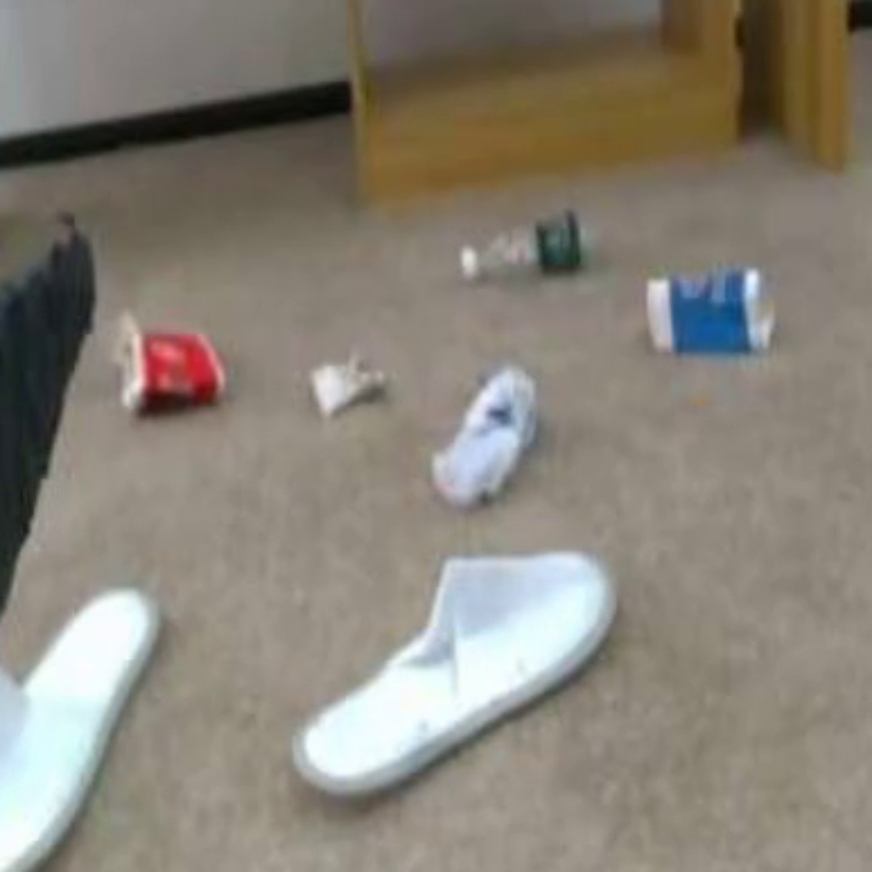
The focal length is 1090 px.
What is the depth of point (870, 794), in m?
0.664
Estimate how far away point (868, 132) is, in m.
1.627
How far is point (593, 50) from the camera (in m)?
1.855
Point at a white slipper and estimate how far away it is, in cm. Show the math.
Location: (518, 622)
Edge pixels: (294, 750), (599, 565)
Apparent size = √((599 - 294)² + (750 - 565)²) = 357 px
Actual size ≈ 24.8 cm
Depth = focal length · actual size / apparent size = 1090 · 24.8 / 357 = 75.7 cm
